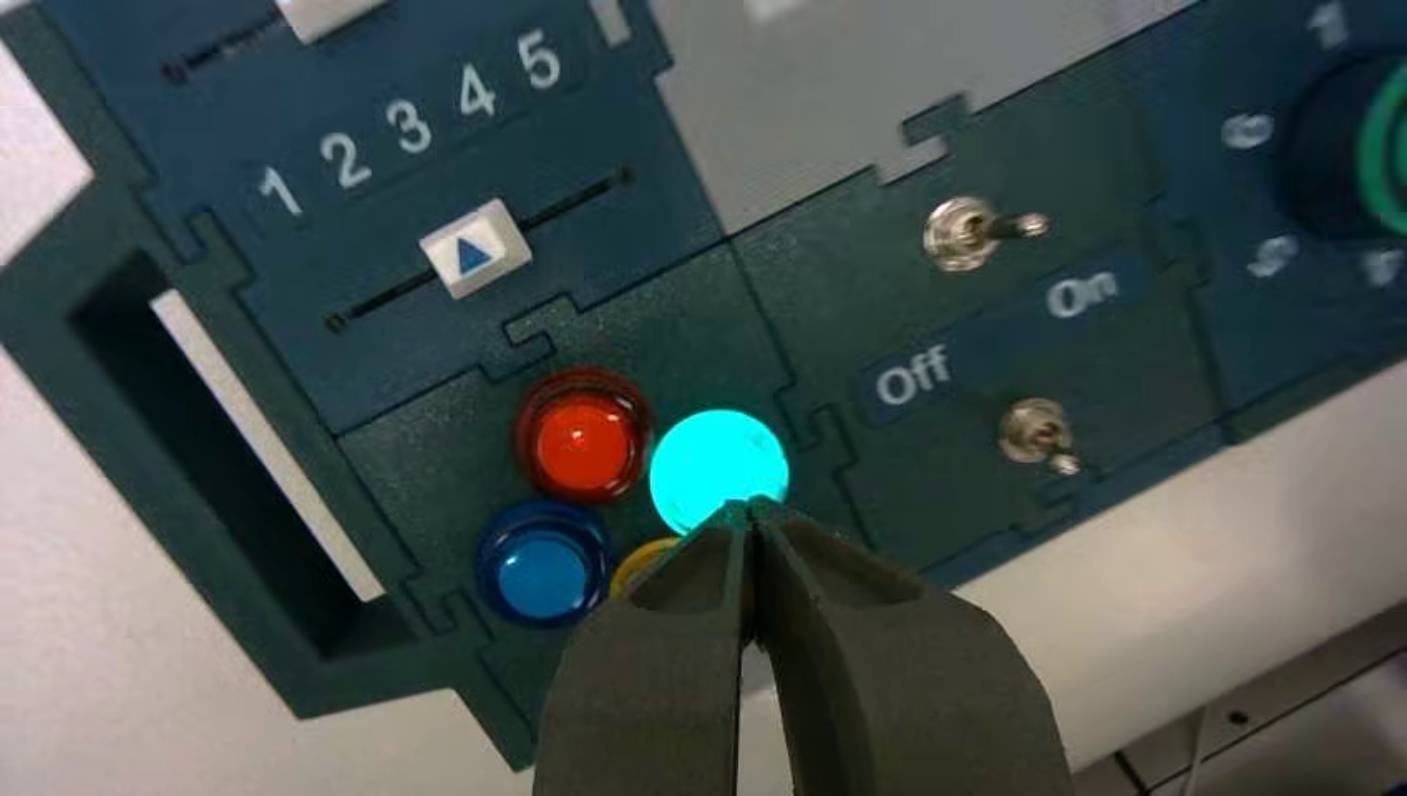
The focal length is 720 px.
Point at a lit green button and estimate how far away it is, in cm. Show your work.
Location: (717, 470)
Edges: (649, 488), (779, 442)
Apparent span = sqrt((779 - 649)^2 + (488 - 442)^2) = 138 px
True span ≈ 3.3 cm
Depth = focal length * true span / apparent span = 720 * 3.3 / 138 = 17.2 cm
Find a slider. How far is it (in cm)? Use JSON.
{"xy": [477, 256], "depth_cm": 14.1}
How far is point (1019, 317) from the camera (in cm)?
17.4
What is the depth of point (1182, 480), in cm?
29.2
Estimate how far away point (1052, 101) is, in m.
0.163
